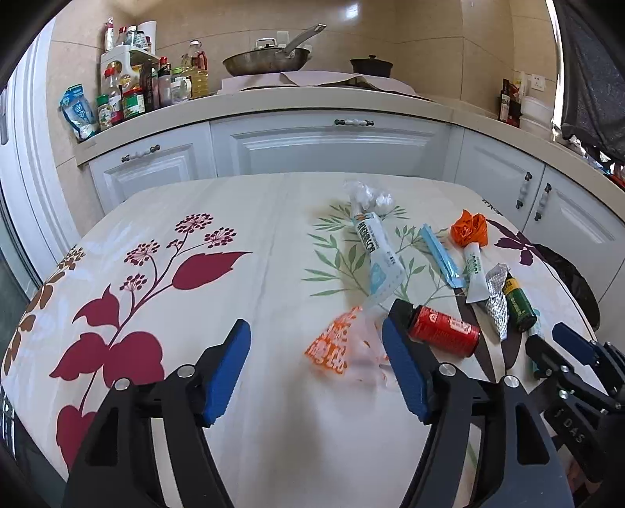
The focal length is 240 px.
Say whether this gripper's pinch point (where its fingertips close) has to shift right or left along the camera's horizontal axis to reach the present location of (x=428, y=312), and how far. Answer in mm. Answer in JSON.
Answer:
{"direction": "right", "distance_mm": 80}

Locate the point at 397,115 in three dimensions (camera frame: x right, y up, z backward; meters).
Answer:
(0.255, 0.455, -0.611)

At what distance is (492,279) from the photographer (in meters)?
0.189

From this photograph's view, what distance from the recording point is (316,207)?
1.055ft

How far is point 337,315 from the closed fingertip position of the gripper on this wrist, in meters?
0.051

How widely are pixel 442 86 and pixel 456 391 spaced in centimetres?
116.3

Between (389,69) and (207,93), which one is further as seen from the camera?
(389,69)

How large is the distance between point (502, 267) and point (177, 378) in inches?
10.45

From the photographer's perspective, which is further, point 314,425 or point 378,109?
point 378,109

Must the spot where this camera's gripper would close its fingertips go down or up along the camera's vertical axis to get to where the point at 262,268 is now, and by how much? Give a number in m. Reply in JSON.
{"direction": "up", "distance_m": 0.030}

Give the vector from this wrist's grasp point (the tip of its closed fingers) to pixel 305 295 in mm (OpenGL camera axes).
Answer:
(-8, 8, -65)

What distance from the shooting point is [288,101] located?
503 millimetres

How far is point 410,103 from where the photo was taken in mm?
578

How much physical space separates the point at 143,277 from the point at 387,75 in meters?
1.058

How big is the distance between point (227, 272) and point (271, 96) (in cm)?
50.0

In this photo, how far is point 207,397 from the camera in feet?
0.211

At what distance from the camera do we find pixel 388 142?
669 millimetres

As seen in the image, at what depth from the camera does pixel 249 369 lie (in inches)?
5.62

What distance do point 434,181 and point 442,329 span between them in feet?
1.306

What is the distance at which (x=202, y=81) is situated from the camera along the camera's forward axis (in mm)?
618

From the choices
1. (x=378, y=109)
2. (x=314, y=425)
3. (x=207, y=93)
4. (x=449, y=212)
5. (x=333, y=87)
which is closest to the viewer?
(x=314, y=425)

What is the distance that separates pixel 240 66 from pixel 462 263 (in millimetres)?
853

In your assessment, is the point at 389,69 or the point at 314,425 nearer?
the point at 314,425

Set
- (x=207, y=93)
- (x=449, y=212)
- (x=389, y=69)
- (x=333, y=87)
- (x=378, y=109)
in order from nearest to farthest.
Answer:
(x=449, y=212) < (x=333, y=87) < (x=378, y=109) < (x=207, y=93) < (x=389, y=69)

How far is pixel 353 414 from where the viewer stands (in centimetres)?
12.1

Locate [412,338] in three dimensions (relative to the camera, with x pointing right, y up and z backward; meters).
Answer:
(0.069, -0.054, -0.156)

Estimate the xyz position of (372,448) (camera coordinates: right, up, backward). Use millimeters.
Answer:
(32, -105, -102)
